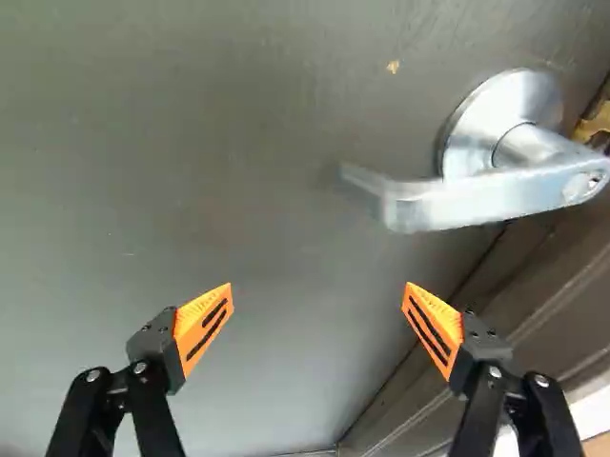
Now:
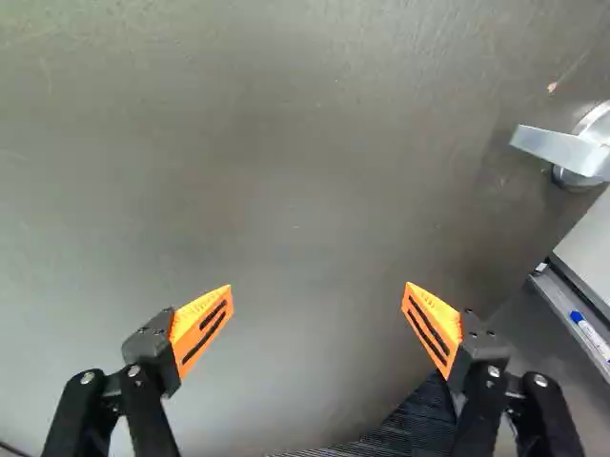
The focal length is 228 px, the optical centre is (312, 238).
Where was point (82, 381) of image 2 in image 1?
on the gripper
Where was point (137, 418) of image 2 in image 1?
on the gripper
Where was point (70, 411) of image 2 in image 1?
on the gripper
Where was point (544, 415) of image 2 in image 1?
on the gripper
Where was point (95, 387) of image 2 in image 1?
on the gripper
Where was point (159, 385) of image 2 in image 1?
on the gripper
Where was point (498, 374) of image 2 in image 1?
on the gripper
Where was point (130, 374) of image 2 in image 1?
on the gripper
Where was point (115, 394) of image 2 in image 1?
on the gripper
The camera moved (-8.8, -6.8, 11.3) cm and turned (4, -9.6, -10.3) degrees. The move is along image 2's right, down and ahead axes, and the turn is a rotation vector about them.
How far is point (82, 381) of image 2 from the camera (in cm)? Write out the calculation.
Match in image 1: it moves with the camera, so can't triangulate
Depth by eye ≈ 9.6 cm
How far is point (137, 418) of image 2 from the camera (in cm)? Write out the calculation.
Match in image 1: it moves with the camera, so can't triangulate
Depth by eye ≈ 8.4 cm
